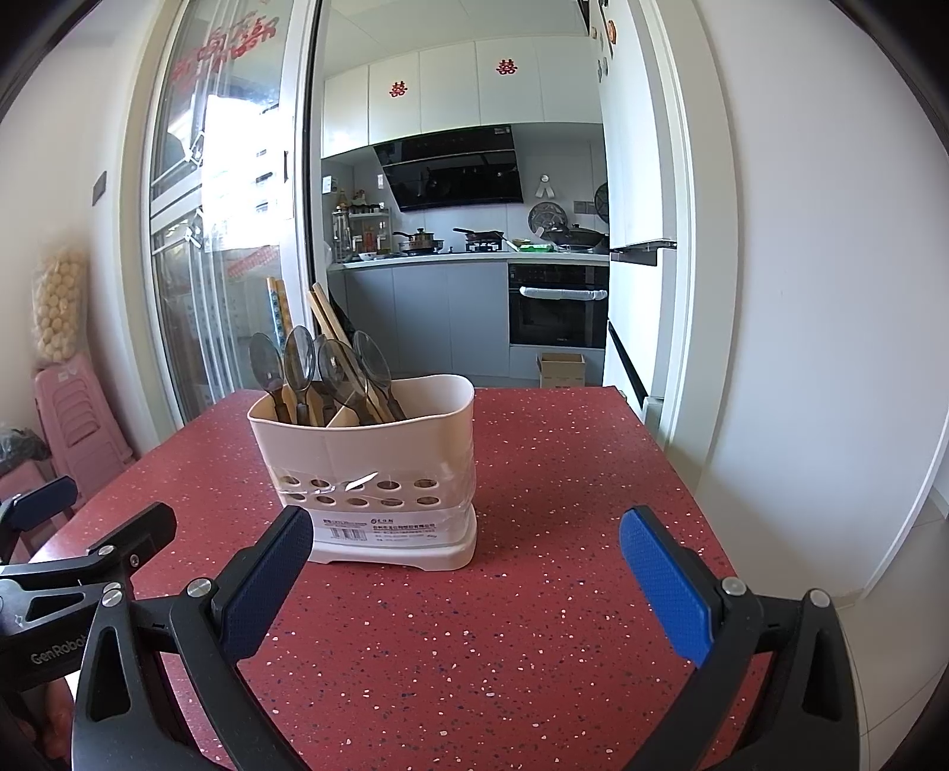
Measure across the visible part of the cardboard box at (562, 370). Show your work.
Physical size ~ 23.6 cm
Edges: (540, 370), (585, 370)
Size in pixels = 585 - 540 = 45 px
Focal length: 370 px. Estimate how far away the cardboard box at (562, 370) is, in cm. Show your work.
Depth = focal length * physical size / size in pixels = 370 * 23.6 / 45 = 194.0 cm
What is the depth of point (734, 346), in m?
0.391
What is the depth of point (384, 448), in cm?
21.7
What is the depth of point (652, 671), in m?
0.159
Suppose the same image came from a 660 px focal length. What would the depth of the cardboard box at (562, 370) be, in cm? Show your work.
Depth = focal length * physical size / size in pixels = 660 * 23.6 / 45 = 346.1 cm
